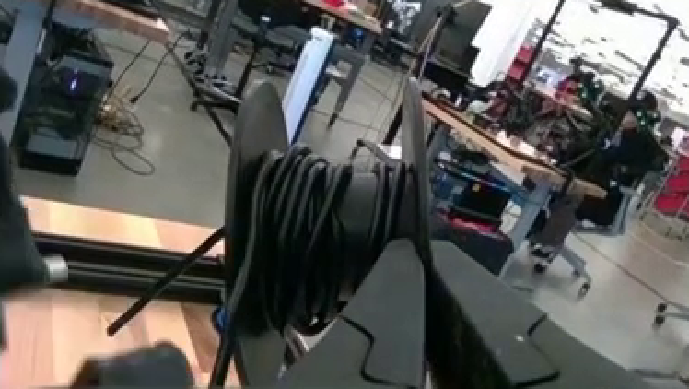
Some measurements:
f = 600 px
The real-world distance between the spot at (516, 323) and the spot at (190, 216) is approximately 9.1 feet.
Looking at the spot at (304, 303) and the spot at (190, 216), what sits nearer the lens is the spot at (304, 303).
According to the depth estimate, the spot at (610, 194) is 11.5 feet from the camera.
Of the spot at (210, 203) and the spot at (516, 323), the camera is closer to the spot at (516, 323).
